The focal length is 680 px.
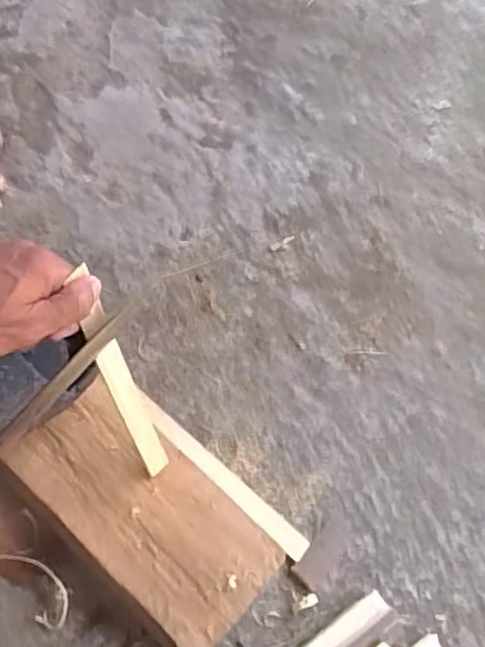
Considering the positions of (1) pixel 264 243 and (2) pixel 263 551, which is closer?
(2) pixel 263 551

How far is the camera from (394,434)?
695 mm

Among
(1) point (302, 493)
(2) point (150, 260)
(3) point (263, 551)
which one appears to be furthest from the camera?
(2) point (150, 260)

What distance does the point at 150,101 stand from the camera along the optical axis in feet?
2.642

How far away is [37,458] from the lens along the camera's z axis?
0.559m

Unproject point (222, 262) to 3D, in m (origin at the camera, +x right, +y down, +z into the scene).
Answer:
(-0.027, -0.066, 0.734)

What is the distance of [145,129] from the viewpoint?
78.5 cm

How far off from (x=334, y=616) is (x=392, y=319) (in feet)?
0.970

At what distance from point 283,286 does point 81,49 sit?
396 millimetres

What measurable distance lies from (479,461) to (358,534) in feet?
0.471

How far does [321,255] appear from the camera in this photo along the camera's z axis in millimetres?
760

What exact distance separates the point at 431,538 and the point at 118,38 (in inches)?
26.23

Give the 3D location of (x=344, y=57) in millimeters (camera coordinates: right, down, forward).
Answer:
(122, -338, 877)

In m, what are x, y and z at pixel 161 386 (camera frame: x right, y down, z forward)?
(-0.083, 0.061, 0.662)

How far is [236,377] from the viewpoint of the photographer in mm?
687

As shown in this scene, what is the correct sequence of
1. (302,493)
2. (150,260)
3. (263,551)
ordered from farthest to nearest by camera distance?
1. (150,260)
2. (302,493)
3. (263,551)

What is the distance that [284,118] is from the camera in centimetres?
82.3

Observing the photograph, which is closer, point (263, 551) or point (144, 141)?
point (263, 551)

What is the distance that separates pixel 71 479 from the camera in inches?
22.27

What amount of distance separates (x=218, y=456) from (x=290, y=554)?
10.4cm

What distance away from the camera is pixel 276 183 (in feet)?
2.591

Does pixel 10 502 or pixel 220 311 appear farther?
pixel 220 311

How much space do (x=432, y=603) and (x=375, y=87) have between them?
1.904ft
